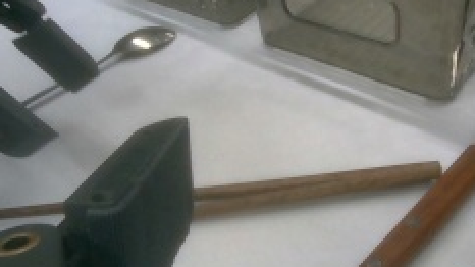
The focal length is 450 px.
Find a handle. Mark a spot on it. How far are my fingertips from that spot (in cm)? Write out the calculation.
Where the fingertips would meet: at (332, 139), depth ≈ 11.2 cm
Handle: at (443, 200), depth ≈ 20.0 cm
Ahead = object depth − fingertip depth = 20.0 − 11.2 = 8.8 cm
Right of the fingertips ≈ 5.7 cm
Down from the fingertips ≈ 3.3 cm
Straight-line distance = √(ahead² + right² + down²) = √(8.8² + 5.7² + 3.3²) = 11.0 cm
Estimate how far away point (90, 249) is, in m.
0.065
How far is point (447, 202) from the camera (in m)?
0.199
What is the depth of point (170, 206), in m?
0.084
